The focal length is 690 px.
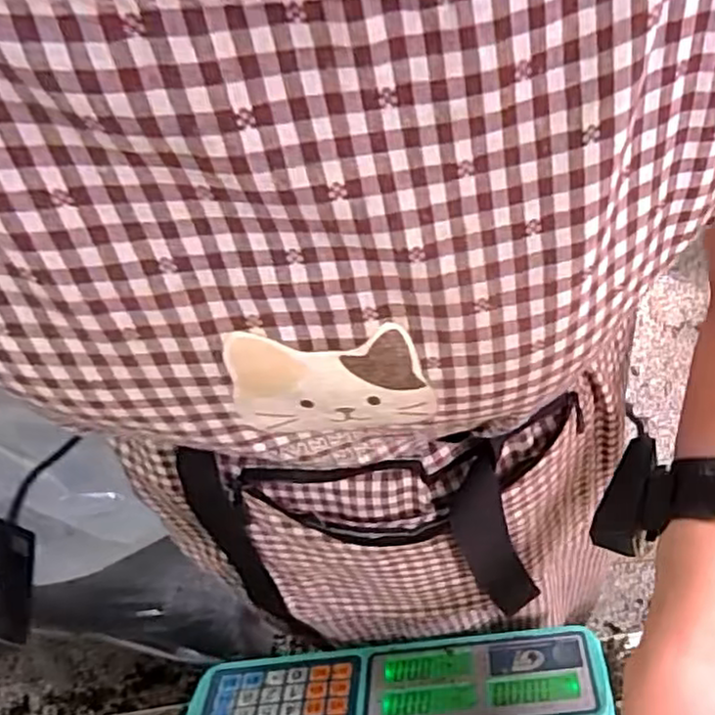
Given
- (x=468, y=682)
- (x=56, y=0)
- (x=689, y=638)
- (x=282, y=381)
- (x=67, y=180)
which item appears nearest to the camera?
(x=56, y=0)

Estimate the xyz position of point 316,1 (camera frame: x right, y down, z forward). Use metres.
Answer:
(-0.005, -0.075, 0.183)

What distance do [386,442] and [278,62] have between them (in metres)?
0.15

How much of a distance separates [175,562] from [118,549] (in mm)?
90

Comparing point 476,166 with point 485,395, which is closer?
point 476,166

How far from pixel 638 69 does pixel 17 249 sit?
0.17m

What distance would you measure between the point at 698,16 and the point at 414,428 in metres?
0.16

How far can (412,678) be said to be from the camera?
51.2 centimetres

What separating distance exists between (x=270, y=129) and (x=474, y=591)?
0.34 m

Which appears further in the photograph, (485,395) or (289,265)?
(485,395)

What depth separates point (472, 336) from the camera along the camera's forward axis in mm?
225

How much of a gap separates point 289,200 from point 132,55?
0.04 m

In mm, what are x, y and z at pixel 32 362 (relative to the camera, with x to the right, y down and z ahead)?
(-92, 7, 240)

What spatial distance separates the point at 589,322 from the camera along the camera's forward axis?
0.23m

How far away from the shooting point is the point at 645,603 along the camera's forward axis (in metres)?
1.15

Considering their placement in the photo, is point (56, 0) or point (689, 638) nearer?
point (56, 0)

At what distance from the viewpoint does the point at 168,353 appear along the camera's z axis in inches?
9.25

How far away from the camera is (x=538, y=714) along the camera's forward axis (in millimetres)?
457

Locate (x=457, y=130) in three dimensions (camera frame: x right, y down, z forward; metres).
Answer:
(0.029, -0.056, 0.197)

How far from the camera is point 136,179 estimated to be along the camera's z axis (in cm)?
21.0

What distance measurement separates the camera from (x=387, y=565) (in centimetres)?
41.5

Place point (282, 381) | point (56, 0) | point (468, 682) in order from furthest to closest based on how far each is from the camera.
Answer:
point (468, 682), point (282, 381), point (56, 0)

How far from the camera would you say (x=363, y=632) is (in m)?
0.54
